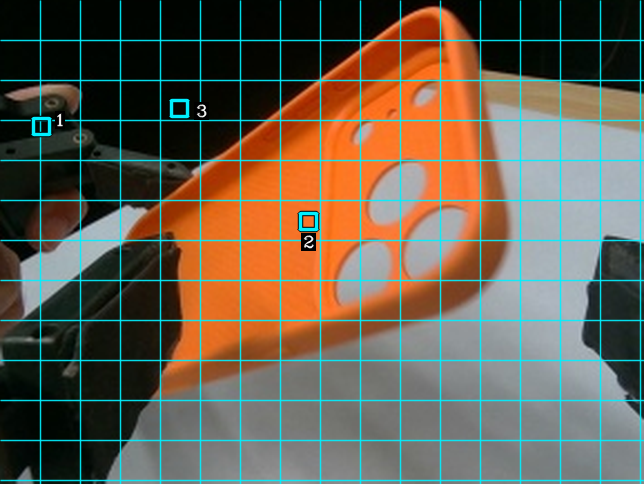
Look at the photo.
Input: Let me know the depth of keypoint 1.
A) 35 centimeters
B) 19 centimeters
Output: B)
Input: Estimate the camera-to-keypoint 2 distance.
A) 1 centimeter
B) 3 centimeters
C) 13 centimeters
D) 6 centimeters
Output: C)
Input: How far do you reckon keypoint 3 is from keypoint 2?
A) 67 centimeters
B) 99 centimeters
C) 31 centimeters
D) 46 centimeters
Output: B)
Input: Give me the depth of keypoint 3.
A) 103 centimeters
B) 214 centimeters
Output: A)
